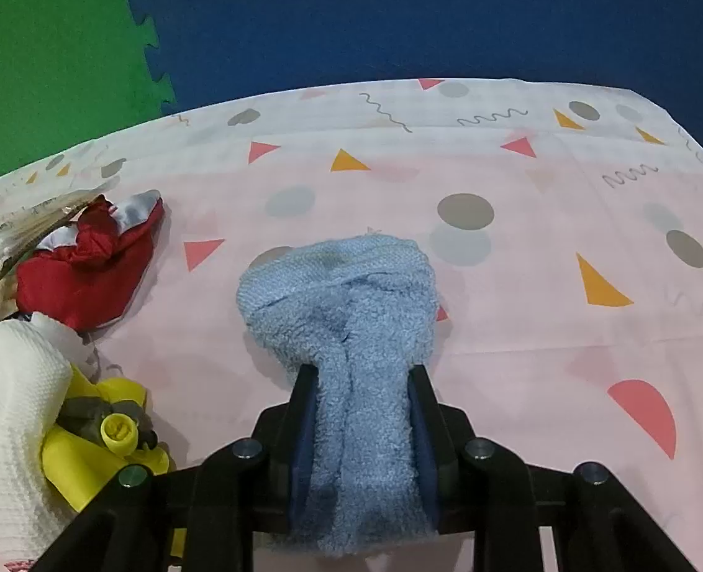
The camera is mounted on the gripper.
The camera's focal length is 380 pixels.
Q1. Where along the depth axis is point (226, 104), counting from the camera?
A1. I'd say 34.5 centimetres.

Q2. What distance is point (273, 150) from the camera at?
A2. Roughly 26.7 centimetres.

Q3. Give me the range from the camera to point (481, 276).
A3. It's roughly 16.6 centimetres from the lens.

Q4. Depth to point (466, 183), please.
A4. Around 21.4 centimetres.

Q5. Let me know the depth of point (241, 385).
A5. It's 14.5 centimetres away.

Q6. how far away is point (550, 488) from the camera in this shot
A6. About 6.6 centimetres.

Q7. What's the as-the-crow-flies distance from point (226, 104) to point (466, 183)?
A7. Around 26.7 centimetres.

